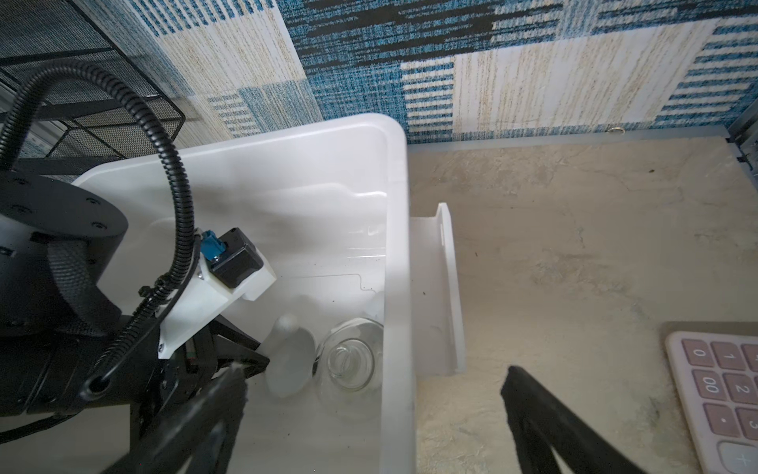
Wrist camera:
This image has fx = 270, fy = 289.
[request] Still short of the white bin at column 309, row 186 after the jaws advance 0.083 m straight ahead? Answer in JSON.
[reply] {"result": true}
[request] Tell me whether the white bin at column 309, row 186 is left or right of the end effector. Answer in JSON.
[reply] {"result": "left"}
